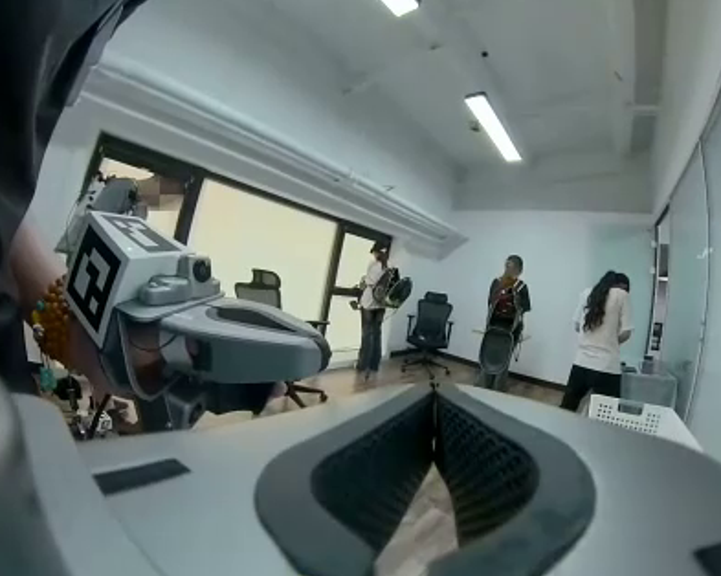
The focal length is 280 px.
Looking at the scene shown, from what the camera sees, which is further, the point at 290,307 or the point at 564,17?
the point at 290,307

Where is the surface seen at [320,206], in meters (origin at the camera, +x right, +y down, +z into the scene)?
(-0.480, -0.912, 3.126)

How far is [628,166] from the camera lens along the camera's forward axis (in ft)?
7.76

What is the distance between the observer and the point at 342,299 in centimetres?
378.9

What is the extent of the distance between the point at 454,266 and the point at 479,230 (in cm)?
75.2

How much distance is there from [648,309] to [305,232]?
4.37 m

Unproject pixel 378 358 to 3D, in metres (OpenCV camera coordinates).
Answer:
(0.218, 0.920, 3.615)

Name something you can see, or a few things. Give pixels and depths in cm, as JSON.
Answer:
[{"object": "basket", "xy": [643, 419], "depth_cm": 50.3}]

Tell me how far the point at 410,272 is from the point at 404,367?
1.44 m

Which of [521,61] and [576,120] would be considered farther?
[576,120]

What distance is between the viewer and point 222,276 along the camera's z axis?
2.80 m

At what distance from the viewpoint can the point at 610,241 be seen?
259.5cm

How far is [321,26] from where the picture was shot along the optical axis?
2.06m

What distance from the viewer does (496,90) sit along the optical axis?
2.31 m

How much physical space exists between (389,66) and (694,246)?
3.10m

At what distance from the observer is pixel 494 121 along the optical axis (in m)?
2.15

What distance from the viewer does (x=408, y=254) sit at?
4.17 metres

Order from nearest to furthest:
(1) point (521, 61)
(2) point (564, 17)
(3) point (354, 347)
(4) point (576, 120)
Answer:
(2) point (564, 17)
(1) point (521, 61)
(4) point (576, 120)
(3) point (354, 347)
